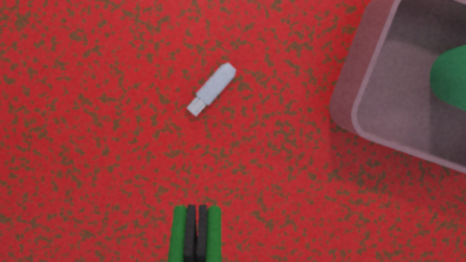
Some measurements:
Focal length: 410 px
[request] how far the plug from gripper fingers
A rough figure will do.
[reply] around 26 cm
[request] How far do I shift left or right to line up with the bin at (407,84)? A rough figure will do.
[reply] right 19 cm
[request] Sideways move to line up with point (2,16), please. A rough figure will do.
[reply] left 19 cm
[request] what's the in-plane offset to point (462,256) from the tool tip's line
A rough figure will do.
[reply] right 26 cm, then down 25 cm
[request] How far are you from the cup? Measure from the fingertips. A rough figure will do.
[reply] around 30 cm
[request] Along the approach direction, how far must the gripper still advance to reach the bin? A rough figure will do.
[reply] around 26 cm
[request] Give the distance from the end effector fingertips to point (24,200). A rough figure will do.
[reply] around 33 cm
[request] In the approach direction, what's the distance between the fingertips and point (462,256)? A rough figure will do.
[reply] around 20 cm
